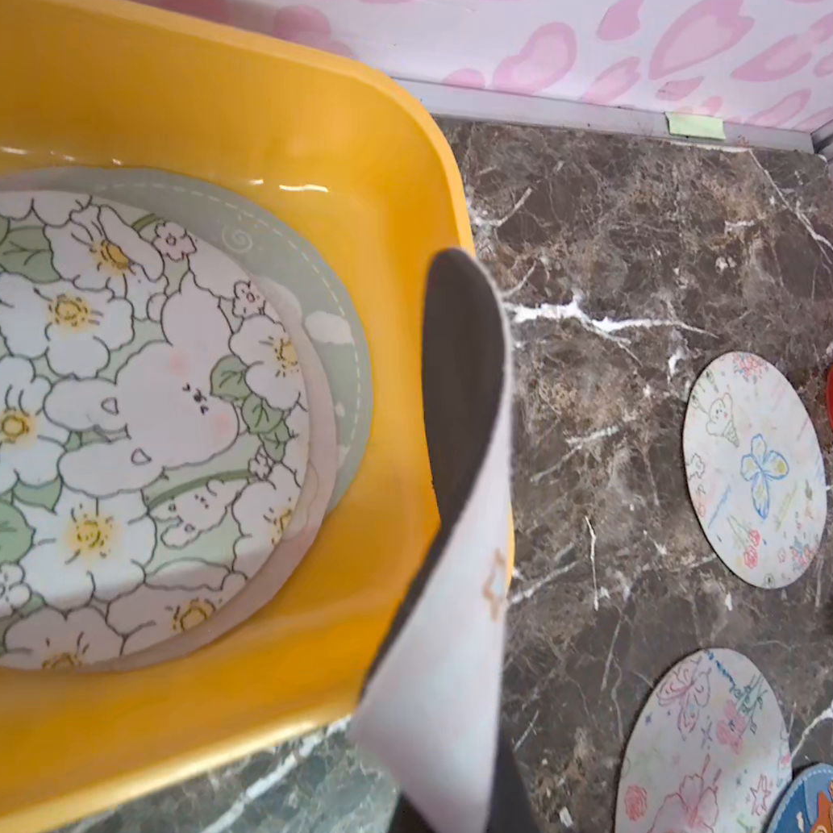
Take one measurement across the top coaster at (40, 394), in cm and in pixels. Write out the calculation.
True size: about 17.8 cm
Edges: (31, 191), (46, 667)
Size in the image = sqrt((46 - 31)^2 + (667 - 191)^2) = 476 px
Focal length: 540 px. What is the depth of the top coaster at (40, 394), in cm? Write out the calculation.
Distance from the camera = focal length * true size / size in the image = 540 * 17.8 / 476 = 20.2 cm
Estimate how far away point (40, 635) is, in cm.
20.5
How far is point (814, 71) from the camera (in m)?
0.474
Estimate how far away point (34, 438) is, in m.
0.208
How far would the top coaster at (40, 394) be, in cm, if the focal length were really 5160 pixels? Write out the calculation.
Distance from the camera = focal length * true size / size in the image = 5160 * 17.8 / 476 = 193.0 cm
